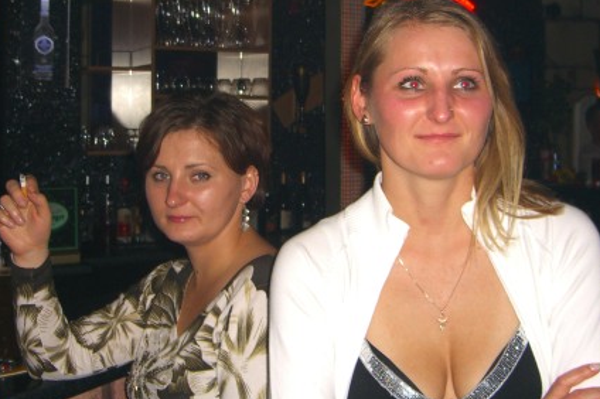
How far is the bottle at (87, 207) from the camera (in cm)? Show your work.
Edges: (86, 173), (86, 251)
True span ≈ 31.7 cm
Apparent span = 251 − 173 = 78 px
Focal length ≈ 930 px
Distance = focal length × true span ÷ apparent span = 930 × 31.7 ÷ 78 = 378.0 cm
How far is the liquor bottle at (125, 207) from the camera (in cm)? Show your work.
Edges: (124, 177), (123, 246)
True span ≈ 28.8 cm
Apparent span = √((124 − 123)² + (246 − 177)²) = 69 px
Distance = focal length × true span ÷ apparent span = 930 × 28.8 ÷ 69 = 388.2 cm
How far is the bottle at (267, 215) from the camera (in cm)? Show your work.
Edges: (267, 190), (268, 235)
True span ≈ 19.7 cm
Apparent span = √((268 − 267)² + (235 − 190)²) = 45 px
Distance = focal length × true span ÷ apparent span = 930 × 19.7 ÷ 45 = 407.1 cm
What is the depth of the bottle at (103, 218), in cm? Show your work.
Edges: (105, 172), (105, 254)
True span ≈ 33.3 cm
Apparent span = 254 − 172 = 82 px
Distance = focal length × true span ÷ apparent span = 930 × 33.3 ÷ 82 = 377.7 cm
